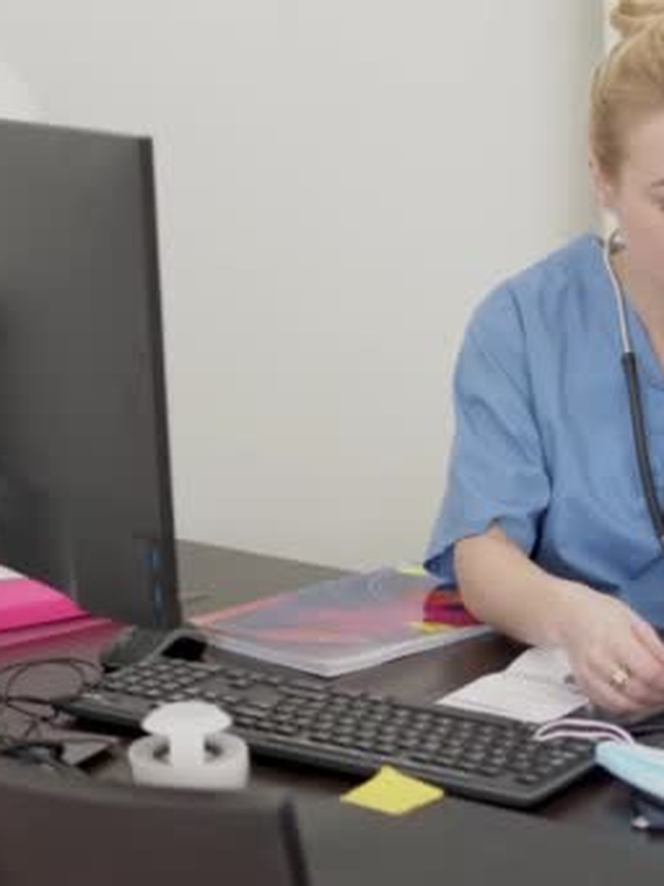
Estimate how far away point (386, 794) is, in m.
1.17
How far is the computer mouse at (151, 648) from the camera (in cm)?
155.0
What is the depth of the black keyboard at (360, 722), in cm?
129.2
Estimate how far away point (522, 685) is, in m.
1.41
